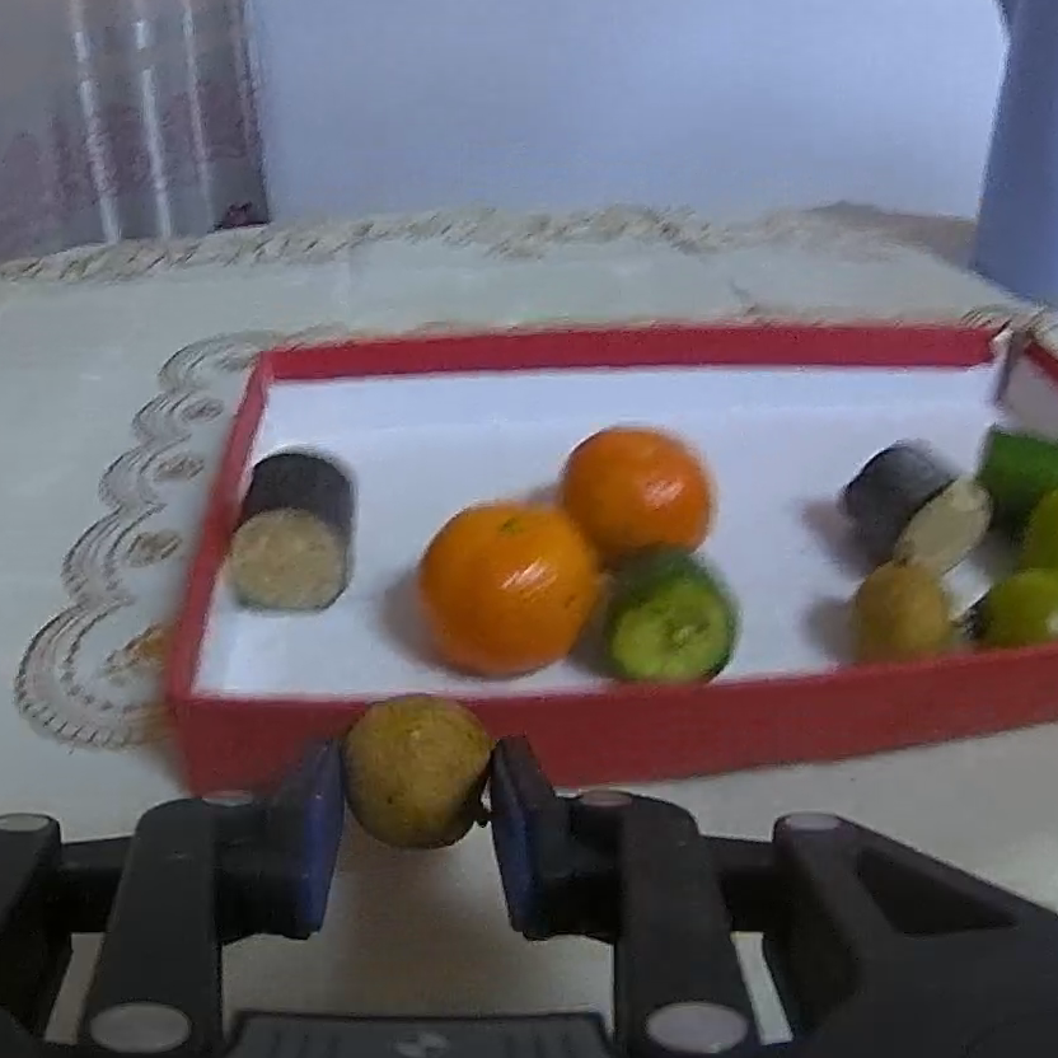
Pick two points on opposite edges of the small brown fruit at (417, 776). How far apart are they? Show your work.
Real size ≈ 2.4 cm
Edges: (417, 697), (417, 850)
Size in pixels = 850 - 697 = 153 px
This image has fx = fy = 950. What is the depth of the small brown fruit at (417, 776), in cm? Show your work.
Depth = focal length * real size / size in pixels = 950 * 2.4 / 153 = 14.9 cm
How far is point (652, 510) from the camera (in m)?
0.25
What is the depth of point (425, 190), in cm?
124.2
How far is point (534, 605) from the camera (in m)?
0.22
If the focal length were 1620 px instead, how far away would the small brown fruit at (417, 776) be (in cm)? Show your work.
Depth = focal length * real size / size in pixels = 1620 * 2.4 / 153 = 25.4 cm
